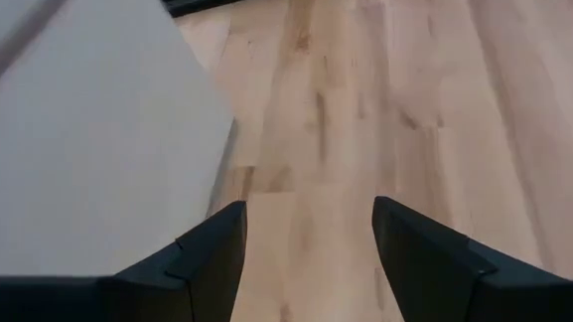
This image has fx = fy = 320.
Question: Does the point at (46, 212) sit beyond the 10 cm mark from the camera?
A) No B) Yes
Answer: B

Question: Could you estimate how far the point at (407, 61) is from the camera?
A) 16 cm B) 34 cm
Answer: B

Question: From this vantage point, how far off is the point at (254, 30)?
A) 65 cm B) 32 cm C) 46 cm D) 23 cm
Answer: C

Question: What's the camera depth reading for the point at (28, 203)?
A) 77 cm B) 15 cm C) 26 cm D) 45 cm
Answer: B

